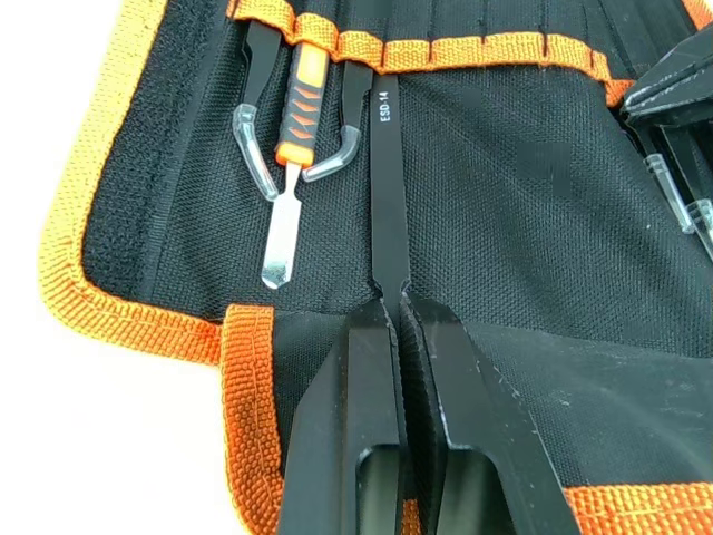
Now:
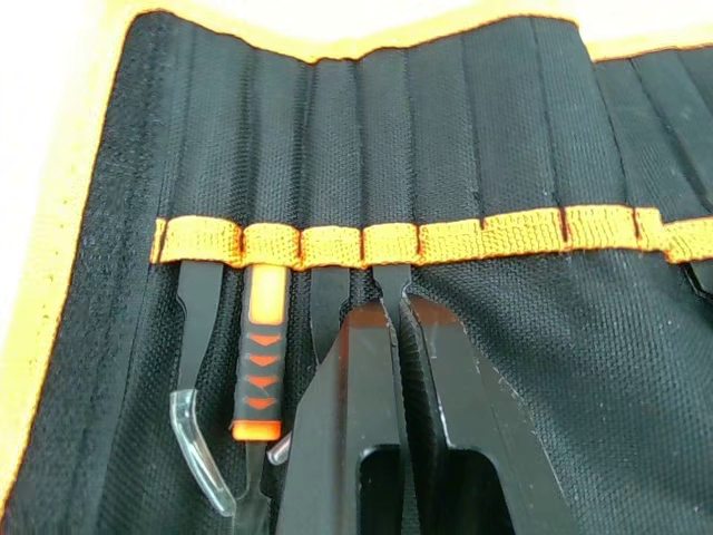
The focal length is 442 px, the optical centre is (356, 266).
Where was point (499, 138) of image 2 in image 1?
out of view
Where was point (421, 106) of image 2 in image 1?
out of view
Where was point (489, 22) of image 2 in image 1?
out of view
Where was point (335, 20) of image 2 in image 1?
out of view
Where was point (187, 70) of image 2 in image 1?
out of view
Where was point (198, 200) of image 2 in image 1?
out of view
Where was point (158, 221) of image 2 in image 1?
out of view
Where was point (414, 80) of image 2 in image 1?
out of view
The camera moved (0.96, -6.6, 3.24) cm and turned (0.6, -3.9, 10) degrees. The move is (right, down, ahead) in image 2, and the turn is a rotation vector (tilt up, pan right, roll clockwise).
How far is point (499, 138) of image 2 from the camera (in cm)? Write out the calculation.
Match in image 1: out of view, so can't triangulate
Depth by eye ≈ 11.2 cm
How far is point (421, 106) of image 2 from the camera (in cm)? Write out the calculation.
Match in image 1: out of view, so can't triangulate
Depth by eye ≈ 12.2 cm
